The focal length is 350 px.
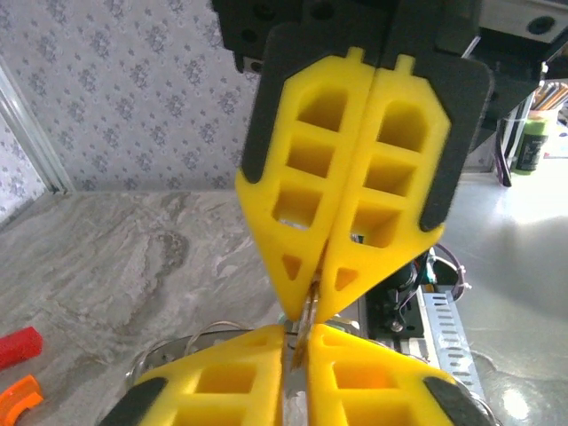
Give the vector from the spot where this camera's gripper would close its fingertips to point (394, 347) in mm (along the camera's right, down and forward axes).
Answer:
(130, 131, 337)

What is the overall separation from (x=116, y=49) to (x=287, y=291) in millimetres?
757

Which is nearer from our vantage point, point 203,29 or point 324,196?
point 324,196

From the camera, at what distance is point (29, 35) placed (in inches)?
26.55

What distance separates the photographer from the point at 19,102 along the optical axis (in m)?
0.756

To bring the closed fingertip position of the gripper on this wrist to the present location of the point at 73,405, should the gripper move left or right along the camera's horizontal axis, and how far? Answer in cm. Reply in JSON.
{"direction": "left", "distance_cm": 25.5}

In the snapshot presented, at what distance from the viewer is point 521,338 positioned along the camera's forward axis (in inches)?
16.62

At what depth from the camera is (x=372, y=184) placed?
91mm

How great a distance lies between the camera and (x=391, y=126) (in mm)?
88

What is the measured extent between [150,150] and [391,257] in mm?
815

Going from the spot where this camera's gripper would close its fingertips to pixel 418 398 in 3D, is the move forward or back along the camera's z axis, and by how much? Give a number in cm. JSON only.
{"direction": "back", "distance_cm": 3.5}

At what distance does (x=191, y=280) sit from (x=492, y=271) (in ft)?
1.496

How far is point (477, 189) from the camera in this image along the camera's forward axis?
2.202ft

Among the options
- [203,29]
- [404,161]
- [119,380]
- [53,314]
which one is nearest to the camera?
[404,161]

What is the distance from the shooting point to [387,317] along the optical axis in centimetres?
45.7

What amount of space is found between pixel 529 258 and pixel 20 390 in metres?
0.706

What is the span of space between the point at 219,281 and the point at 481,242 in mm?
422

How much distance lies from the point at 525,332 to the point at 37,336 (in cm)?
63.8

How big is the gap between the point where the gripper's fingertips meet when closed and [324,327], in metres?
0.013

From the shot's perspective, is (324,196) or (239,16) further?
(239,16)

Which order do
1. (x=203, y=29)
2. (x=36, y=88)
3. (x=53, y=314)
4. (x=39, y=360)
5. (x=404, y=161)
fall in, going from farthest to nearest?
(x=36, y=88), (x=203, y=29), (x=53, y=314), (x=39, y=360), (x=404, y=161)

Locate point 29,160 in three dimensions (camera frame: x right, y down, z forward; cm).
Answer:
(-61.0, -12.6, 81.1)

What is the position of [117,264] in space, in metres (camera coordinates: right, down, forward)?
(-0.293, 0.086, 0.595)

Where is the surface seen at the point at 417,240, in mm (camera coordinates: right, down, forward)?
(31, 7, 83)

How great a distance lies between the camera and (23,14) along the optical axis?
0.652 meters

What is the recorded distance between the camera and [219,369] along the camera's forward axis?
7.0 cm

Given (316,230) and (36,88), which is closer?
(316,230)
